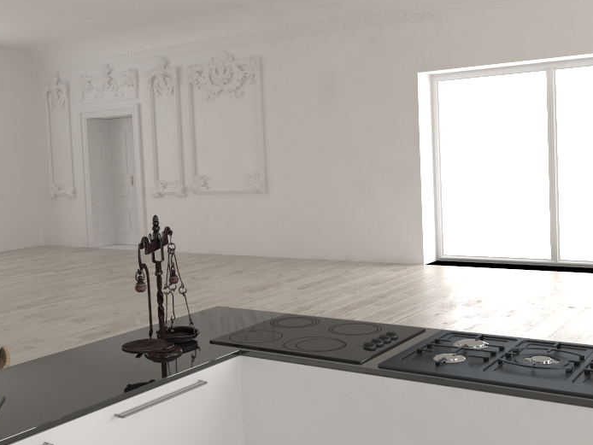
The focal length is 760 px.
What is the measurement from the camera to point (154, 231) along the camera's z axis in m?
2.58

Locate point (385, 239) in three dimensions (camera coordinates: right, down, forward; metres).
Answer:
(1.24, 0.24, 10.64)

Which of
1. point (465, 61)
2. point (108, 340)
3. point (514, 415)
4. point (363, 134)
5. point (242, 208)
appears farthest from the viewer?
point (242, 208)

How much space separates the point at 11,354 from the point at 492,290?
496 centimetres

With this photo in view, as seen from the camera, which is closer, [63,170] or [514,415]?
[514,415]

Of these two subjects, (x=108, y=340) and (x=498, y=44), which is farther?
(x=498, y=44)

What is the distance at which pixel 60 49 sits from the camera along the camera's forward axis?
13790 mm

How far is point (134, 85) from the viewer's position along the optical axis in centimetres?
1300

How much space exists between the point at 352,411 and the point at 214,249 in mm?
10091

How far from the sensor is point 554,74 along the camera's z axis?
960 centimetres

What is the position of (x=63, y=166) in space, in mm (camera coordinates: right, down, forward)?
(-4468, -1066, 14288)

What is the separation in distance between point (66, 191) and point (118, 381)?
1259cm

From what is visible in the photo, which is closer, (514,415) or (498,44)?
(514,415)

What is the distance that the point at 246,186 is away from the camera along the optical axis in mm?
11905

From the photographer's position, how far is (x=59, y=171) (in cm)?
1437

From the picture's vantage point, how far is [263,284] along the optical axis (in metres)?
9.23

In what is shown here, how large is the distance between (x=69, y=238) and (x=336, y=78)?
6534mm

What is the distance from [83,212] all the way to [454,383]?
1263cm

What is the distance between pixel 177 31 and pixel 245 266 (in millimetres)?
4218

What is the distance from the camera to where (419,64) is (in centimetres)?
1011

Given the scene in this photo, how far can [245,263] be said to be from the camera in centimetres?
1115

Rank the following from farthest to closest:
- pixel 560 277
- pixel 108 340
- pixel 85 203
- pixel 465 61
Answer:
pixel 85 203 → pixel 465 61 → pixel 560 277 → pixel 108 340

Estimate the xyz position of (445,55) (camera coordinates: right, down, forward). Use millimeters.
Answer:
(1946, -2192, 9895)
